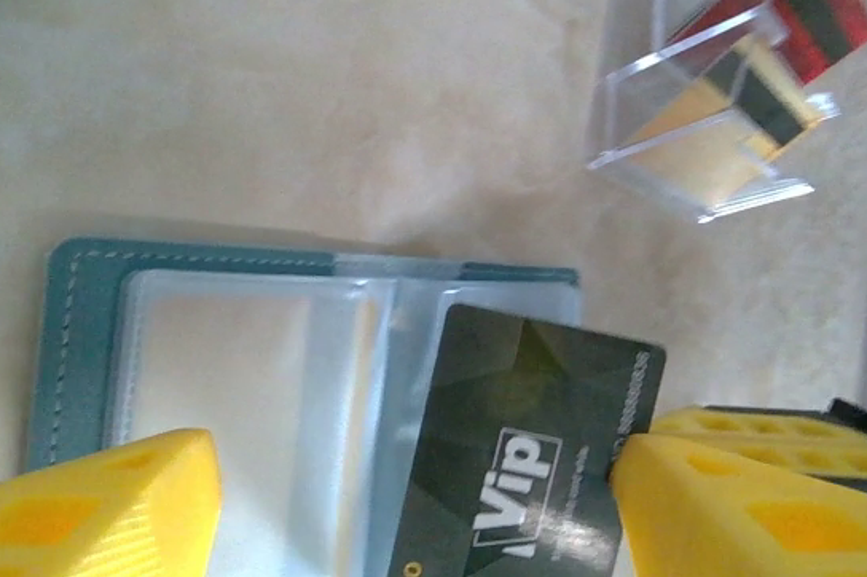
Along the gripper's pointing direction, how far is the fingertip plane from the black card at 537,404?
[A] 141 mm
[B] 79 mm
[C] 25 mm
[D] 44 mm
D
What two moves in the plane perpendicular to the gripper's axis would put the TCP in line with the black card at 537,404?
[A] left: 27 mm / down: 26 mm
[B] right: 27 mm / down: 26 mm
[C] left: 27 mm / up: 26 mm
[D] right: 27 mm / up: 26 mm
B
